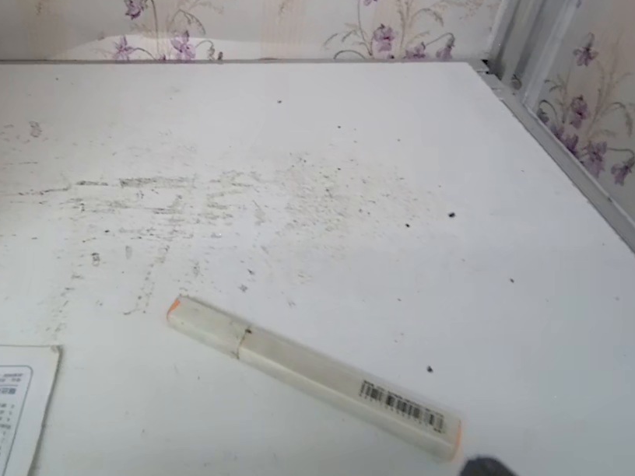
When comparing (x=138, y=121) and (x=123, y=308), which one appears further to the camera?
(x=138, y=121)

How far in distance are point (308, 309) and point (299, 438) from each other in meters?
0.061

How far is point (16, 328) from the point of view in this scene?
22.4 centimetres

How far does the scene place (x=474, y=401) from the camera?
0.825 ft

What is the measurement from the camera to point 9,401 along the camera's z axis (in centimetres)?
20.1

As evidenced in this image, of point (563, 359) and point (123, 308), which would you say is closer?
point (123, 308)

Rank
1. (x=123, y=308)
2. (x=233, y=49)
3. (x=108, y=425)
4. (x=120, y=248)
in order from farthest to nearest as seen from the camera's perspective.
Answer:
(x=233, y=49), (x=120, y=248), (x=123, y=308), (x=108, y=425)

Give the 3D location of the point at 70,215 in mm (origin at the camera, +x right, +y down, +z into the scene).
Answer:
(-141, -11, 277)

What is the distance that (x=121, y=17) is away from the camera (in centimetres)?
43.3

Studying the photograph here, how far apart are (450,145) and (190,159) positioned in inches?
7.10

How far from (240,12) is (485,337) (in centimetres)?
33.1

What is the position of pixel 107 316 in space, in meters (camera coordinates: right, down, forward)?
(-0.101, 0.035, 0.240)

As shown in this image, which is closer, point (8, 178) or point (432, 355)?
point (432, 355)

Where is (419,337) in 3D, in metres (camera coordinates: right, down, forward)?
(0.044, 0.042, 0.268)

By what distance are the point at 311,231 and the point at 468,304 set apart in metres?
0.085

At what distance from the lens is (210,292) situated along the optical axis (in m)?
0.262

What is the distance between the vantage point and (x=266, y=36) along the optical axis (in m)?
0.481

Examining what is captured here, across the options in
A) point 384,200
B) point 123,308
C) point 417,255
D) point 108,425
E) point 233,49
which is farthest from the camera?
point 233,49

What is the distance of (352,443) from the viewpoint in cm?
22.5

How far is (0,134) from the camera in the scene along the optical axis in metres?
0.317

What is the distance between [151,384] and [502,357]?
0.522 ft

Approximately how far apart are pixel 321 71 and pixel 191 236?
21.8 cm

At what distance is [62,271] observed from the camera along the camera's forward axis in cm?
25.1
